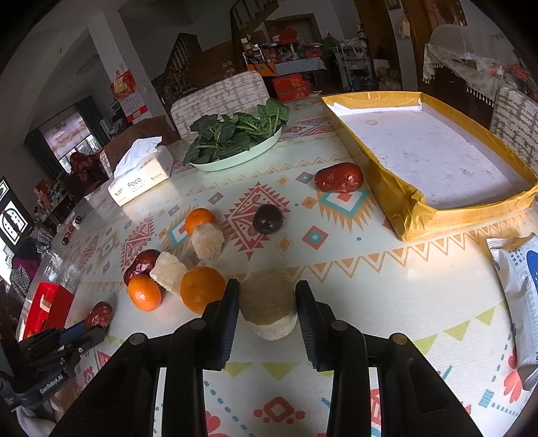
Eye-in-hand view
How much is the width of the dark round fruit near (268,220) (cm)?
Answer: Measured across, the dark round fruit near (268,220) comes to 2.4 cm.
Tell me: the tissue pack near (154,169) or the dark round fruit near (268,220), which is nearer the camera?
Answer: Of the tissue pack near (154,169) and the dark round fruit near (268,220), nearest the camera position is the dark round fruit.
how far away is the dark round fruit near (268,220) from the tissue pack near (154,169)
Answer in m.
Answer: The Euclidean distance from the tissue pack near (154,169) to the dark round fruit near (268,220) measures 0.284 m.
